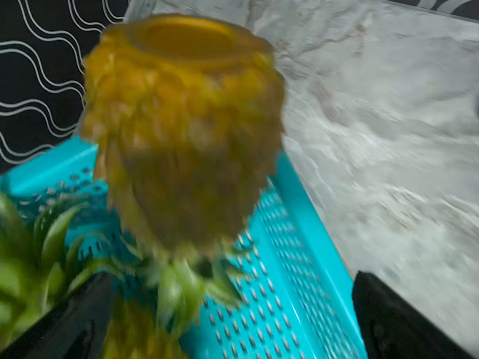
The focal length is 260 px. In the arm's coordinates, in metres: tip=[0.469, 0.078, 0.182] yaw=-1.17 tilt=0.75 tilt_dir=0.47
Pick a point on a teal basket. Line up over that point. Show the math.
Teal basket: at (290, 339)
Going straight down, the gripper lands at: (245, 249)
Gap right in the picture ≈ 0.040 m
Gap up in the picture ≈ -0.072 m
Picture right, in the arm's axes = (cos(yaw), sin(yaw)) = (cos(-1.17), sin(-1.17)) = (0.390, -0.921)
Picture up, in the arm's axes = (-sin(yaw), cos(yaw)) = (0.921, 0.390)
Move = gap right × picture right + gap up × picture up = 0.040 × (0.390, -0.921) + (-0.072) × (0.921, 0.390) = (-0.051, -0.065) m
Goal = tip + move = (0.469, 0.078) + (-0.051, -0.065) = (0.418, 0.013) m
Distance to move = √((-0.051)² + (-0.065)²) = 0.083 m
Lined up before moving (within 0.02 m)? 0.083 ≥ 0.02, so no
